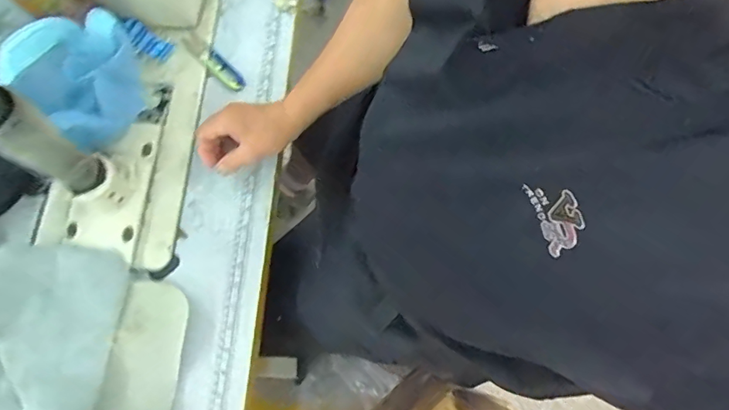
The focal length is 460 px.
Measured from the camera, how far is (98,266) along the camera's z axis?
54.7 cm

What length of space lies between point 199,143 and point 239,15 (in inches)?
8.79

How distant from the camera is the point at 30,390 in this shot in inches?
19.29

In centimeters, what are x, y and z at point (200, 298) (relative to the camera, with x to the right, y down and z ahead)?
(-20.3, 11.6, 56.0)

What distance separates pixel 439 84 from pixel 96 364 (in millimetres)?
496

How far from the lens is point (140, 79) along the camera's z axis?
60.7 cm

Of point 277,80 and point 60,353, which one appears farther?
point 277,80

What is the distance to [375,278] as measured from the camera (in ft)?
1.643

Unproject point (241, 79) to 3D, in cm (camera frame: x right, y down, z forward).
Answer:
(-17.6, -18.0, 65.0)

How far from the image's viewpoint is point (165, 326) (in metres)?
0.537

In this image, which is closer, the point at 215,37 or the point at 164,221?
the point at 164,221

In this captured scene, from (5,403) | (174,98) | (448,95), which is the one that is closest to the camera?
(448,95)

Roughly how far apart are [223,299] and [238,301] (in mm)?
20

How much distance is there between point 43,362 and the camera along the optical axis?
49.9 centimetres

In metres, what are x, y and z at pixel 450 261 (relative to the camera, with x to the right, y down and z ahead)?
(0.071, 0.047, 0.381)

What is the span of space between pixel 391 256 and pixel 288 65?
0.351m

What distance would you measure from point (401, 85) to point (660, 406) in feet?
0.901

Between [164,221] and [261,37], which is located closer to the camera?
[164,221]

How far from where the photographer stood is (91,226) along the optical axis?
1.835 ft

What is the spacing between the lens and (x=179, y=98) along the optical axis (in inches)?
24.35

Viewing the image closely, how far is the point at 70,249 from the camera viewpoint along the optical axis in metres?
0.553

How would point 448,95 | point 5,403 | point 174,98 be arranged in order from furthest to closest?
point 174,98 > point 5,403 > point 448,95

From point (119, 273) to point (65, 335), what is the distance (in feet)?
0.281
